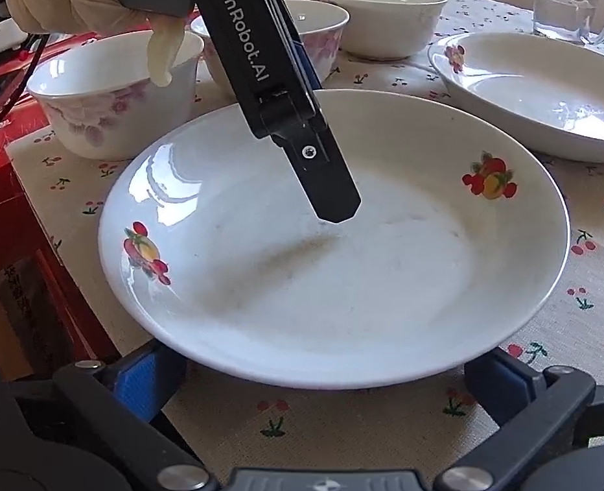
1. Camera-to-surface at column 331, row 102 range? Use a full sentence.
Judging by eye, the surface at column 331, row 102 is 8.5 in from the camera.
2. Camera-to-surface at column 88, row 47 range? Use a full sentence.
Judging by eye, the surface at column 88, row 47 is 11.7 in from the camera.
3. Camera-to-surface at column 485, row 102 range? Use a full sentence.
Judging by eye, the surface at column 485, row 102 is 9.5 in from the camera.
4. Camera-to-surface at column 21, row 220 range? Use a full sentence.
Judging by eye, the surface at column 21, row 220 is 14.7 in from the camera.
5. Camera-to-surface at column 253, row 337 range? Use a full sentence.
Judging by eye, the surface at column 253, row 337 is 5.9 in from the camera.
